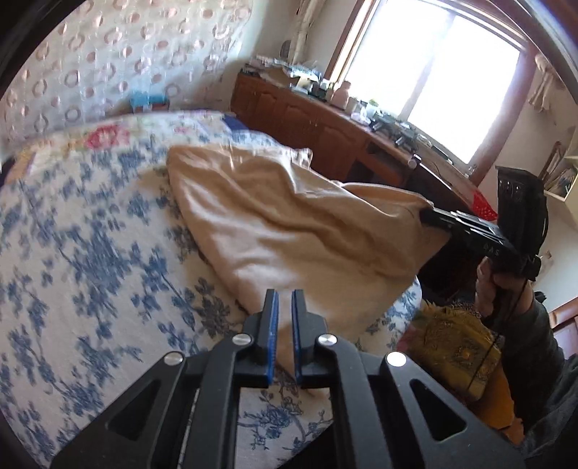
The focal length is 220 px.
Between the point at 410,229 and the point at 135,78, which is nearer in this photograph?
the point at 410,229

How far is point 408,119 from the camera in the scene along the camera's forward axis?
52.41 inches

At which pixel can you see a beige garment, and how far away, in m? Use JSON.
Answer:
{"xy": [289, 224], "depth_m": 0.253}

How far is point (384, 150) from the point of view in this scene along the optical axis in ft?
3.93

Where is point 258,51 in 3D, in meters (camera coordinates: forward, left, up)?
(1.616, 0.282, 1.894)

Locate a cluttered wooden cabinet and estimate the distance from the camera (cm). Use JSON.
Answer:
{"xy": [307, 123], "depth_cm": 140.6}

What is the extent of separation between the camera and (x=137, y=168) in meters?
0.27

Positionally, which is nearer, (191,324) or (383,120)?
(191,324)

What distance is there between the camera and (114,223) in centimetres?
19.5

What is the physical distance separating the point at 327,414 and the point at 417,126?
1.81 meters

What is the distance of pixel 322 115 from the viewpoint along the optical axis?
1303 mm

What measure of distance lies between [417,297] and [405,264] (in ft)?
0.29

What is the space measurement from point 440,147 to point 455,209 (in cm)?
106.6

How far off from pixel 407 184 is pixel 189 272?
0.72 m

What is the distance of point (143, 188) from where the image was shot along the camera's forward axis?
24.4 cm

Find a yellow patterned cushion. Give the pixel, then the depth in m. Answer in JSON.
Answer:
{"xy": [455, 346], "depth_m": 0.410}

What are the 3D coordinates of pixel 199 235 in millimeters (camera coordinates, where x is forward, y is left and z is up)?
(218, 90, 5)

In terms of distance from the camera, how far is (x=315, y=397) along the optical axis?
0.505 feet

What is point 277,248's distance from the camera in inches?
9.09

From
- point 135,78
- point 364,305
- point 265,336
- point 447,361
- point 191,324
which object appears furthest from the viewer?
point 135,78
